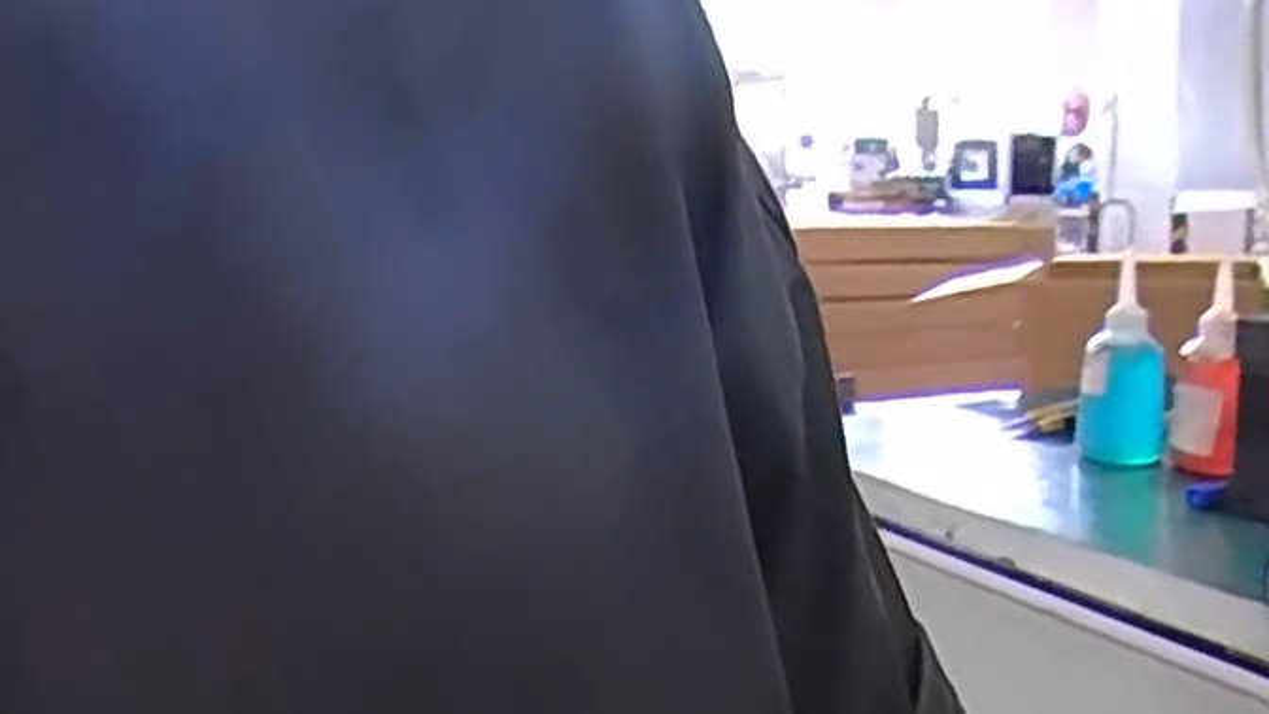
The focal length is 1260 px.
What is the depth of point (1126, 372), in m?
0.973
